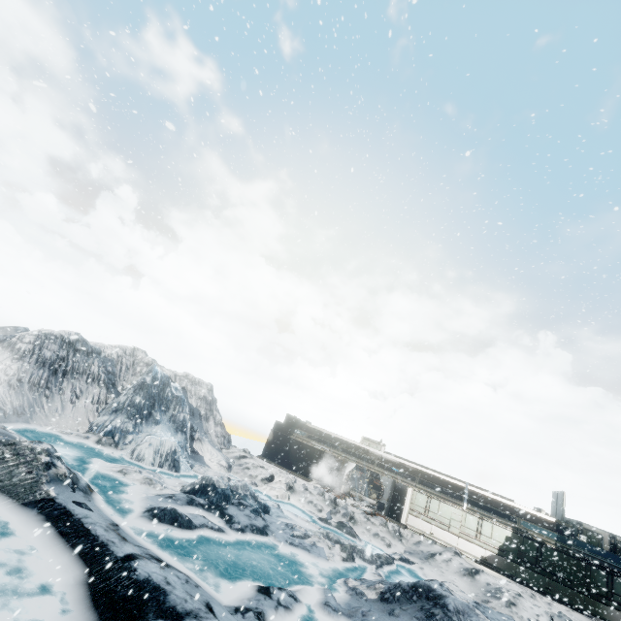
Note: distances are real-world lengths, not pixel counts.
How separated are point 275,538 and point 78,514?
8.46 m

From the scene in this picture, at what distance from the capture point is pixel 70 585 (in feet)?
22.7

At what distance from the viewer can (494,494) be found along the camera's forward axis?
2841 centimetres

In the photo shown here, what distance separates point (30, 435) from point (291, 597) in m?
14.9

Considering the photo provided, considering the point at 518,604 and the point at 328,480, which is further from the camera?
the point at 328,480

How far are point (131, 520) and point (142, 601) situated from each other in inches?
193

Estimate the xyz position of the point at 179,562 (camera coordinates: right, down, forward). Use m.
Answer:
(-4.11, 7.86, 9.70)

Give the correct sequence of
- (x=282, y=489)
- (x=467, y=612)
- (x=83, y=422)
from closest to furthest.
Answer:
1. (x=467, y=612)
2. (x=83, y=422)
3. (x=282, y=489)

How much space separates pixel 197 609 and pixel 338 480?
2236cm

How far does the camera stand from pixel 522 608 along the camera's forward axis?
54.3 feet

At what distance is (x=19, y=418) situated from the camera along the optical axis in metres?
16.0

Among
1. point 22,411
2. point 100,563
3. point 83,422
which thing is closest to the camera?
point 100,563

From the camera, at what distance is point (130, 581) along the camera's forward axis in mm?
7203

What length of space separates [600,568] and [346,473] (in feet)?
56.1

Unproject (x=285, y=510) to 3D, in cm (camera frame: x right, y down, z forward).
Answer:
(-156, 1262, 1956)

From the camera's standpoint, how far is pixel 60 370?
65.9 feet

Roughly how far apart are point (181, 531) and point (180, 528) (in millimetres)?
112

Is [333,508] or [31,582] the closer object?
[31,582]

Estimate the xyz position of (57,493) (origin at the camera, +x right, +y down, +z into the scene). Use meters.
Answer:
(-8.12, 5.87, 9.97)

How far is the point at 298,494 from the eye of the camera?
76.8ft

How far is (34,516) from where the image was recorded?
875cm

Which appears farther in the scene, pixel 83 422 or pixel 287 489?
pixel 287 489

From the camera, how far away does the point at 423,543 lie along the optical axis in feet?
70.8
